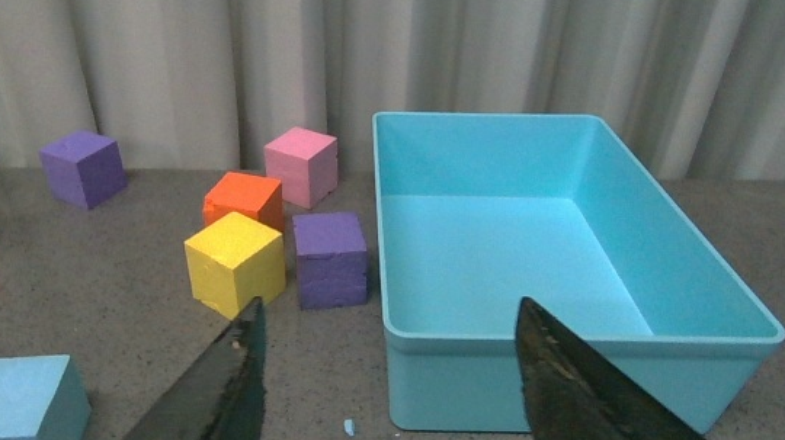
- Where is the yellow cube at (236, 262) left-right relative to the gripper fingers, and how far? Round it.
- Left by 9 centimeters
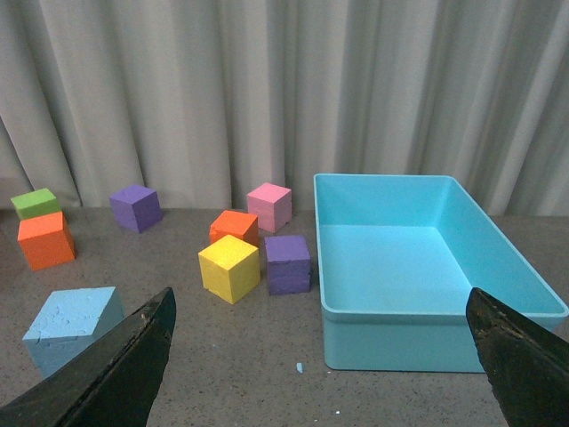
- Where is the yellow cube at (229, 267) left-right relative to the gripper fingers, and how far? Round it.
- Left by 8 centimeters
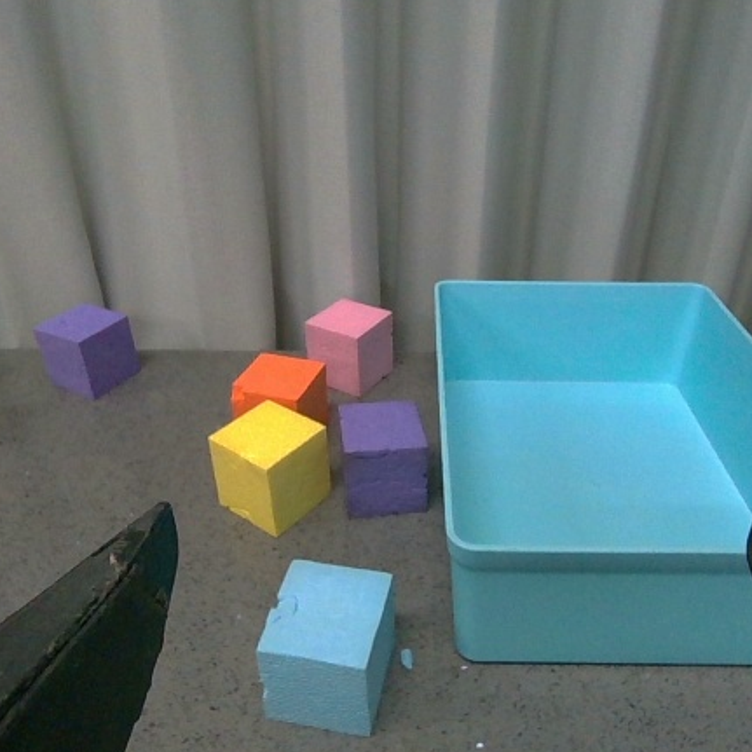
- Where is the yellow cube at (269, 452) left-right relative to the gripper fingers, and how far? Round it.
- Left by 9 centimeters
